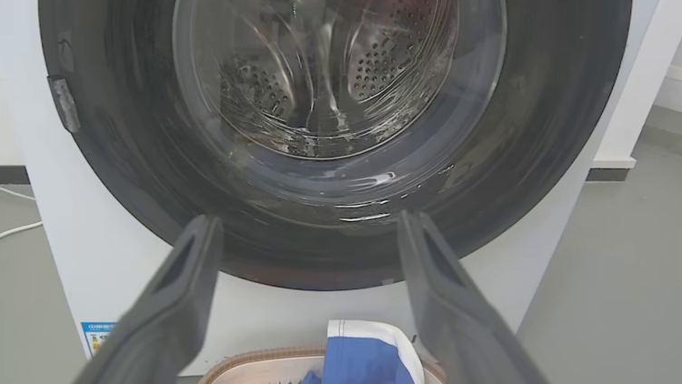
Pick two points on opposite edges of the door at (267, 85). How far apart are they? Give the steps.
Actual size ≈ 48.5 cm
Opposite edges: (49, 85), (609, 85)
Size in pixels = 609 - 49 = 560 px
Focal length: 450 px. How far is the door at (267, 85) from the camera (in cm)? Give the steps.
Distance from the camera = focal length · actual size / size in pixels = 450 · 48.5 / 560 = 39.0 cm
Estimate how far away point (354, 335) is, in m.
0.551
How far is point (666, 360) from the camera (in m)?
0.754
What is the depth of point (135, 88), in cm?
39.4
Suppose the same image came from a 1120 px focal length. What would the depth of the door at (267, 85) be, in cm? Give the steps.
Distance from the camera = focal length · actual size / size in pixels = 1120 · 48.5 / 560 = 97.0 cm
